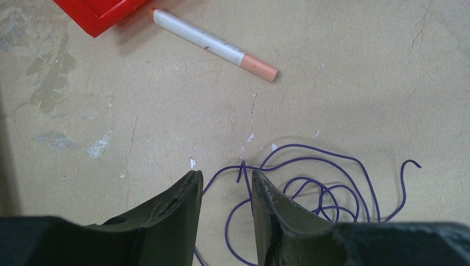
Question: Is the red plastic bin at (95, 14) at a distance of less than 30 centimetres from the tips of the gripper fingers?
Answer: Yes

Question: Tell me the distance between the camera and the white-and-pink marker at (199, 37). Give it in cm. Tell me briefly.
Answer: The white-and-pink marker at (199, 37) sits about 20.0 centimetres away.

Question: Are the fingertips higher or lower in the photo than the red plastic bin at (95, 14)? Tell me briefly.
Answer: In the photo, the fingertips appear lower than the red plastic bin at (95, 14).

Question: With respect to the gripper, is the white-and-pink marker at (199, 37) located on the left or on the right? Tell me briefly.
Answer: The white-and-pink marker at (199, 37)? left.

